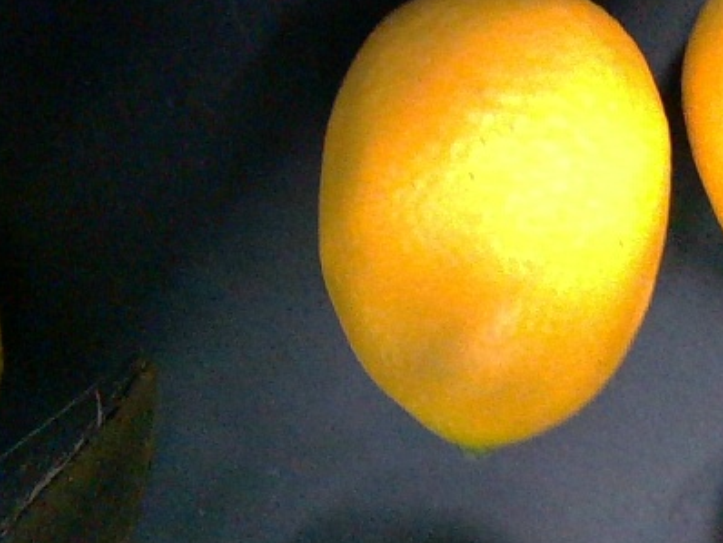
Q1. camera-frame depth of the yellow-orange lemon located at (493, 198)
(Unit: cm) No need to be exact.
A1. 10 cm

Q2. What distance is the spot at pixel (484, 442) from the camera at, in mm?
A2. 124 mm

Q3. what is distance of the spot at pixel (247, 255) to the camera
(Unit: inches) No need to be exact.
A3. 7 in

